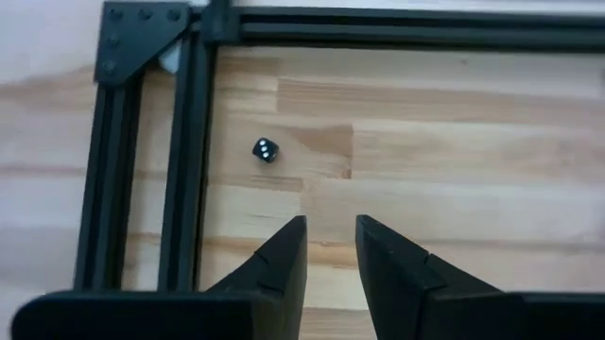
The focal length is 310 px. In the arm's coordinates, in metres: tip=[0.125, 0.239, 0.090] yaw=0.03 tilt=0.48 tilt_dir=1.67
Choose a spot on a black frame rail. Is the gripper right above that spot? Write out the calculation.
Black frame rail: pixel (144, 26)
Spot straight below the gripper: (326, 220)
Gap right in the picture ≈ -0.122 m
Gap up in the picture ≈ 0.132 m
Picture right, in the arm's axes = (cos(yaw), sin(yaw)) = (cos(0.03), sin(0.03)) = (1.000, 0.030)
Picture up, in the arm's axes = (-sin(yaw), cos(yaw)) = (-0.030, 1.000)
Move = gap right × picture right + gap up × picture up = -0.122 × (1.000, 0.030) + 0.132 × (-0.030, 1.000) = (-0.126, 0.128) m
Goal = tip + move = (0.125, 0.239) + (-0.126, 0.128) = (-0.001, 0.367) m
Distance to move = √((-0.126)² + 0.128²) = 0.180 m
Lined up (within 0.02 m)? 0.180 ≥ 0.02, so no
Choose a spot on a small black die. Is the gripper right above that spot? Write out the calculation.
Small black die: pixel (266, 149)
Spot straight below the gripper: (326, 220)
Gap right in the picture ≈ -0.040 m
Gap up in the picture ≈ 0.046 m
Picture right, in the arm's axes = (cos(yaw), sin(yaw)) = (cos(0.03), sin(0.03)) = (1.000, 0.030)
Picture up, in the arm's axes = (-sin(yaw), cos(yaw)) = (-0.030, 1.000)
Move = gap right × picture right + gap up × picture up = -0.040 × (1.000, 0.030) + 0.046 × (-0.030, 1.000) = (-0.041, 0.045) m
Goal = tip + move = (0.125, 0.239) + (-0.041, 0.045) = (0.084, 0.284) m
Distance to move = √((-0.041)² + 0.045²) = 0.061 m
Lined up (within 0.02 m)? 0.061 ≥ 0.02, so no
